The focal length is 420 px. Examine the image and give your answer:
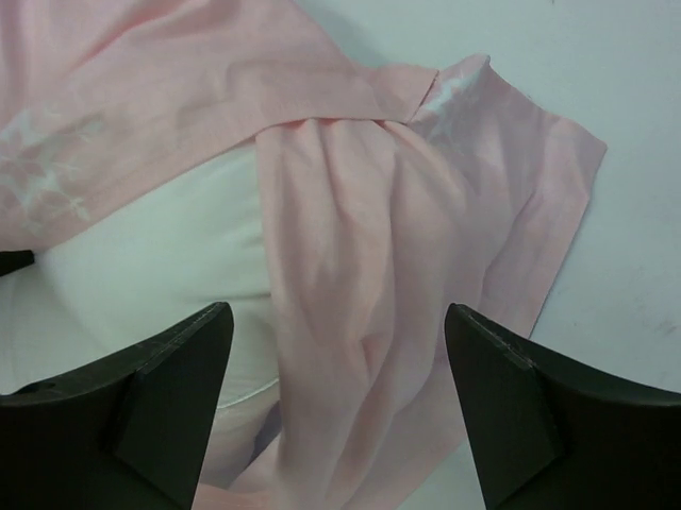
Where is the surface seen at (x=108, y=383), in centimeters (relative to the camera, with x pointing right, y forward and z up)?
(-4.1, 7.5, -2.4)

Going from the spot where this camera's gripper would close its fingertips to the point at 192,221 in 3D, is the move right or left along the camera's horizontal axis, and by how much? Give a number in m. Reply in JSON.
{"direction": "left", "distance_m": 0.060}

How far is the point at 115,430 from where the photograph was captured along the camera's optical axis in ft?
0.24

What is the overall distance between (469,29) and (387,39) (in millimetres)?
60

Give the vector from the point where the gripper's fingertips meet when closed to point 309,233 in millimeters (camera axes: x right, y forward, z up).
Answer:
(-11, 14, 28)

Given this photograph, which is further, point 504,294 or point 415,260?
point 504,294

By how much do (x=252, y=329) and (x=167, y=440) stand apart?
0.07 meters

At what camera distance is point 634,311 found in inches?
10.53

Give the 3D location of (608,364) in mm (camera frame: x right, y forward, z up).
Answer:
(175, 268, -74)

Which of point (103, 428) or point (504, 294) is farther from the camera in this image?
point (504, 294)

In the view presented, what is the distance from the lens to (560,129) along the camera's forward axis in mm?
277

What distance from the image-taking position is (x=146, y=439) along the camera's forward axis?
0.09 metres

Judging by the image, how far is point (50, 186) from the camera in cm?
18.8

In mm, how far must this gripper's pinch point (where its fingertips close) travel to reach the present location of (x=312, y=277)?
19

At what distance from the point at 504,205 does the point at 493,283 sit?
52mm

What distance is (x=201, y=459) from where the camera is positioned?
118 millimetres

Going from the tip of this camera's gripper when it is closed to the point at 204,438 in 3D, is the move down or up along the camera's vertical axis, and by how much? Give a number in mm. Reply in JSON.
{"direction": "down", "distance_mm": 33}

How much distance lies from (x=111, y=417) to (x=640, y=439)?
80 mm

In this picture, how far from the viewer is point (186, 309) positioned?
0.570ft

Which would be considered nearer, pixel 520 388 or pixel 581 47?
pixel 520 388

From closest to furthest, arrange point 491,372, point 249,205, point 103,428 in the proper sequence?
point 103,428
point 491,372
point 249,205

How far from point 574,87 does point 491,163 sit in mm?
99

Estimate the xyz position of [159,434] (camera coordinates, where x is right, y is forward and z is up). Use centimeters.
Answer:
(-3.9, 9.1, -4.0)

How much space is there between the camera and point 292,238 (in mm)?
160

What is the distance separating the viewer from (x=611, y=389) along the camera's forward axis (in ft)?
0.24

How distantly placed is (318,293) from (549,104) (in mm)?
232

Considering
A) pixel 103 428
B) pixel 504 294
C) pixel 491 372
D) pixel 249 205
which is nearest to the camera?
pixel 103 428
